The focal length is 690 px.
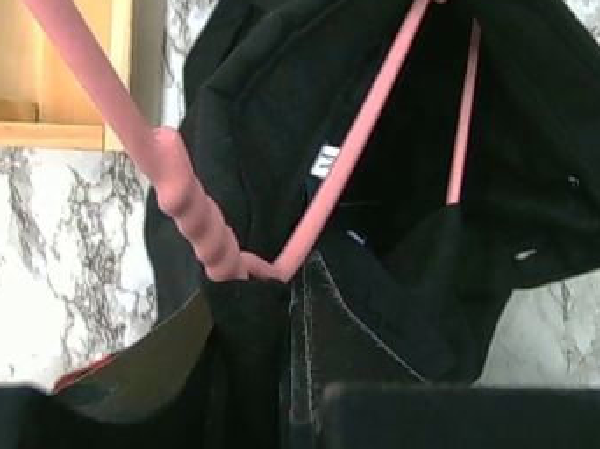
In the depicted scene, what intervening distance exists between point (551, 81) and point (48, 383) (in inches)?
17.74

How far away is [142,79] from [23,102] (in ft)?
0.326

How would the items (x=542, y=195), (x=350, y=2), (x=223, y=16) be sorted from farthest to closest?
(x=223, y=16) → (x=542, y=195) → (x=350, y=2)

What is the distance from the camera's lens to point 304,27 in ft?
0.530

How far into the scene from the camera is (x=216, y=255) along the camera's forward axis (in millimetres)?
115

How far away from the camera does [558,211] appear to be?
0.258 m

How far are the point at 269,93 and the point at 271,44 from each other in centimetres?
1.1

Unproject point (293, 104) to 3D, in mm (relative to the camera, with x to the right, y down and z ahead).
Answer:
(-1, -28, 161)

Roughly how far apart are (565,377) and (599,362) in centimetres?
2.3

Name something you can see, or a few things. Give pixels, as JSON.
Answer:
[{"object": "pink-red wire hanger", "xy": [365, 127]}]

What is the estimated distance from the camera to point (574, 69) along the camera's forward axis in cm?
21.4

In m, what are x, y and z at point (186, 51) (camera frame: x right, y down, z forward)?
(-0.081, -0.124, 0.487)

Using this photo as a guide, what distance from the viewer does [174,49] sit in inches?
19.25

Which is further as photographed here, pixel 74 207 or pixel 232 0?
pixel 74 207

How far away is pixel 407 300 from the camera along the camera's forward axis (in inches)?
7.58

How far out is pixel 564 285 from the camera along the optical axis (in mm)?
446

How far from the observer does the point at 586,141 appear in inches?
9.07

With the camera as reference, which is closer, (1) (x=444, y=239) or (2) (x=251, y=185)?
(2) (x=251, y=185)
